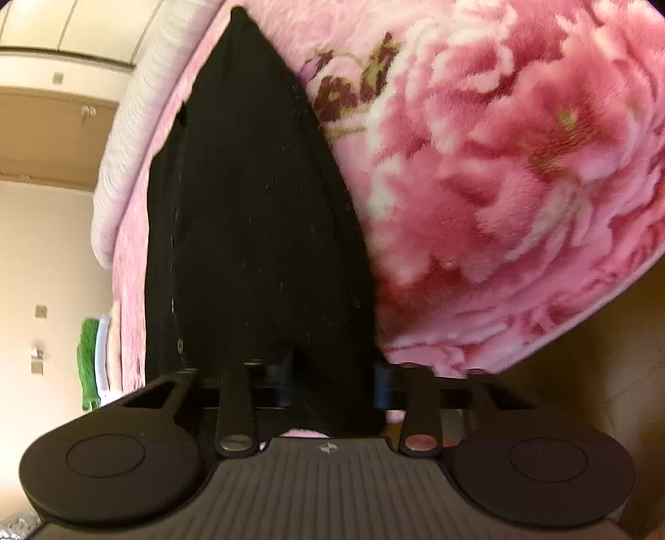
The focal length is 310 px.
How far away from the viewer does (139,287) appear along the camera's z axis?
0.639 metres

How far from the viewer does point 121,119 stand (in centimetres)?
84.3

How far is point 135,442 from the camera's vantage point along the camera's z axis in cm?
4.9

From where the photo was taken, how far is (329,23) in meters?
0.167

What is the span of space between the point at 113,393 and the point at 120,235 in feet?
2.283

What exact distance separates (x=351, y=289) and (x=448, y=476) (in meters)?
0.110

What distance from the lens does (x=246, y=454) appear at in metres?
0.054

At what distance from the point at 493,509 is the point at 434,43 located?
15.8 cm

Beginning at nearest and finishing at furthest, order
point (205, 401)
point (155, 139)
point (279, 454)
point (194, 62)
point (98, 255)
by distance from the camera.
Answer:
point (279, 454)
point (205, 401)
point (194, 62)
point (155, 139)
point (98, 255)

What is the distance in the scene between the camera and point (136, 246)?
74.8 centimetres

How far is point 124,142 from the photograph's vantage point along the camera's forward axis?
83.0cm

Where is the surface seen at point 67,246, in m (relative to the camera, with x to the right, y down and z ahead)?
(-2.235, -0.289, 1.883)

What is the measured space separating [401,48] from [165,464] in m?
0.175

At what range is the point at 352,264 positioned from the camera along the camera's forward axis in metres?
0.151

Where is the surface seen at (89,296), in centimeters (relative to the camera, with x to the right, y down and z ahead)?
(-185.5, 12.3, 182.4)

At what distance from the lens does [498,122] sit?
0.089 m

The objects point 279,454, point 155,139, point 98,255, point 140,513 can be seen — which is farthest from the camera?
point 98,255

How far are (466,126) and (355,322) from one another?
0.101m

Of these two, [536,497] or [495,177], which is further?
[495,177]

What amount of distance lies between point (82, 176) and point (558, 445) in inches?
118.51

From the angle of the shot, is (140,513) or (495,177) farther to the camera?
(495,177)

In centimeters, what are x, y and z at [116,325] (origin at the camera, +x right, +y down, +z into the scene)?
(-73.3, 15.2, 85.7)
